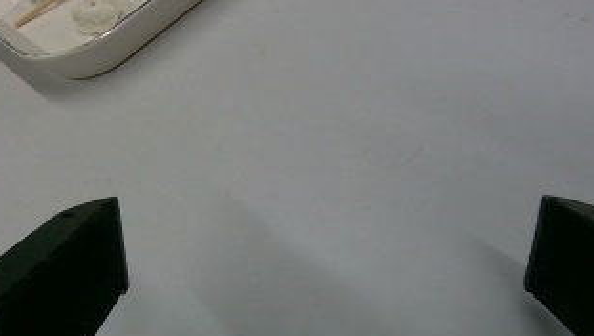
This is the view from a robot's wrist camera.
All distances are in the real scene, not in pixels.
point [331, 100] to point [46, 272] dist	10.7 centimetres
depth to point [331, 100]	14.8 centimetres
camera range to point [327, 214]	12.2 centimetres
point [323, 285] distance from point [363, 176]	3.6 centimetres
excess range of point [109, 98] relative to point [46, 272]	10.8 centimetres
